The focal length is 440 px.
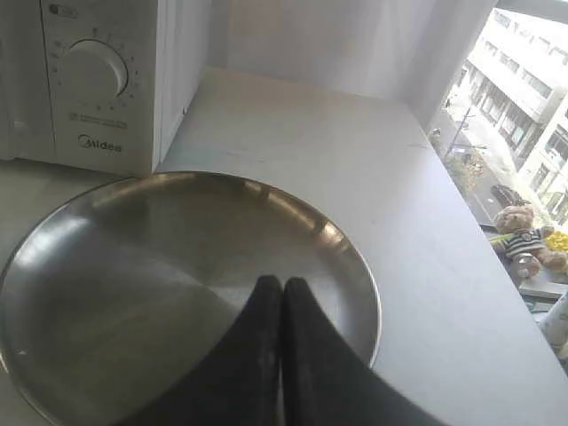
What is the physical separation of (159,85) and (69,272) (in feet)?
0.56

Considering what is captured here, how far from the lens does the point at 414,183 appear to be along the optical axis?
555 mm

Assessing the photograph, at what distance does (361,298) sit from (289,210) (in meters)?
0.11

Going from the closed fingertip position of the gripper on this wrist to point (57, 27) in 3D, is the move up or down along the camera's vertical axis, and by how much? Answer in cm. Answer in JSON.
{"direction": "up", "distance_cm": 15.7}

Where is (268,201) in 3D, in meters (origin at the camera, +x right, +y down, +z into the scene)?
(-0.014, 0.005, 0.418)

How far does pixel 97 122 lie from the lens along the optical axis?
0.38 meters

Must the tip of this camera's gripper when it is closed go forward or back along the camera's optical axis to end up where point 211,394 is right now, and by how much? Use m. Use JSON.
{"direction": "back", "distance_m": 0.055}

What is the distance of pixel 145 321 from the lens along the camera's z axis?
0.977ft

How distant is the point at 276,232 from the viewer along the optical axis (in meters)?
0.40

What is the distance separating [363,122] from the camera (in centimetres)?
70.5

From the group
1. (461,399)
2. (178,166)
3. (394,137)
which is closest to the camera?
(461,399)

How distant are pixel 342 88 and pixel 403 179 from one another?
12.83 inches

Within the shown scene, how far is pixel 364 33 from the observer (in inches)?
30.27

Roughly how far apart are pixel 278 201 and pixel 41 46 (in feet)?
0.76

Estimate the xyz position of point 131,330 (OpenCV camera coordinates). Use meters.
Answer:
(-0.099, 0.088, 0.290)

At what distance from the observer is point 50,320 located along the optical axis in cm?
28.4

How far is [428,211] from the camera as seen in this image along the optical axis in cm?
50.2

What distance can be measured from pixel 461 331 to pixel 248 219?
0.656 ft

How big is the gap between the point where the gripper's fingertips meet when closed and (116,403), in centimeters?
17.8

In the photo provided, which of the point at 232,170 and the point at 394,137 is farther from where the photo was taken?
the point at 394,137

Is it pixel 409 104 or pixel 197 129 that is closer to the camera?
pixel 197 129

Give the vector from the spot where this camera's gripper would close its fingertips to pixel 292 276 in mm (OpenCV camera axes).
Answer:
(8, 34, 240)

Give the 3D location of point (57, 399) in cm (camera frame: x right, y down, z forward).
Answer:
(-12.1, 10.9, 23.7)

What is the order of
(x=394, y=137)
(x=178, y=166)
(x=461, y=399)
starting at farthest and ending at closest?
(x=394, y=137), (x=178, y=166), (x=461, y=399)

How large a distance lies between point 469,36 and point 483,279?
0.49 metres

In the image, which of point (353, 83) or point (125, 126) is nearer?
point (125, 126)

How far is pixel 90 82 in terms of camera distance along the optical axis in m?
0.35
